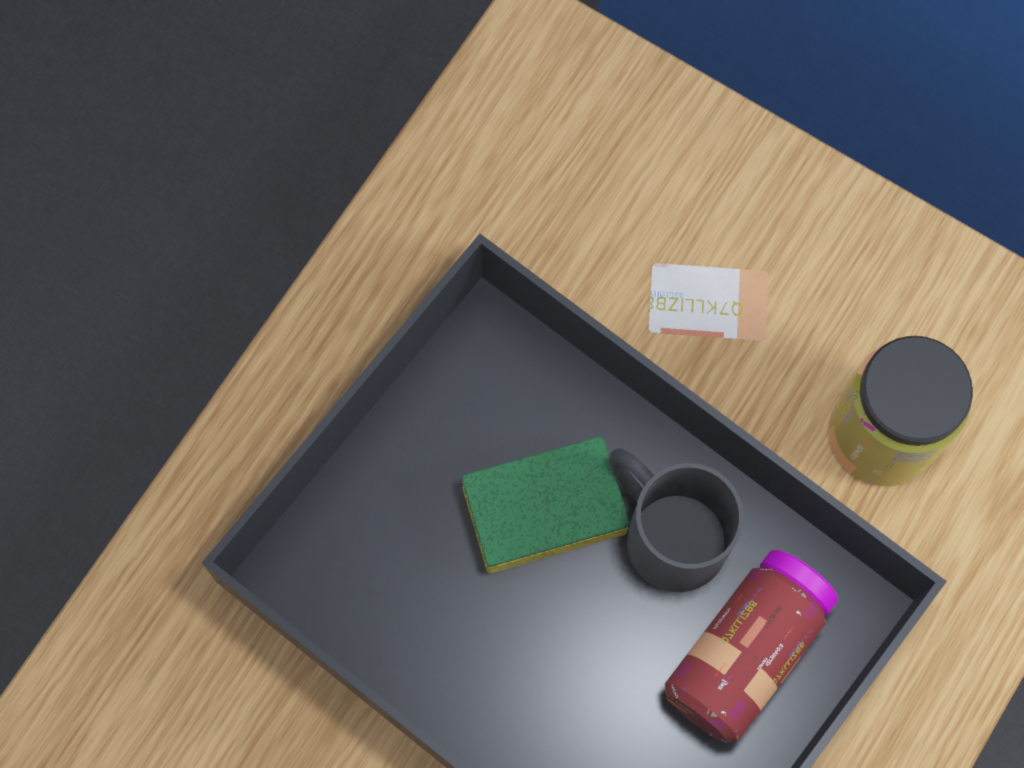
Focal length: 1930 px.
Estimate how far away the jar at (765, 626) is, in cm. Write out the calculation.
Real span ≈ 13.2 cm
Edge pixels: (693, 723), (810, 567)
Span in pixels = √((810 - 693)² + (723 - 567)²) = 195 px
Depth = focal length × real span / span in pixels = 1930 × 13.2 / 195 = 130.6 cm
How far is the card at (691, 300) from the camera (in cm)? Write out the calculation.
Real span ≈ 8.6 cm
Edge pixels: (651, 297), (766, 306)
Span in pixels = √((766 - 651)² + (306 - 297)²) = 115 px
Depth = focal length × real span / span in pixels = 1930 × 8.6 / 115 = 144.3 cm
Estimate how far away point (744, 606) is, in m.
1.31
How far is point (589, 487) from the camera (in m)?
1.35
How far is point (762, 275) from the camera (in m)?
1.43
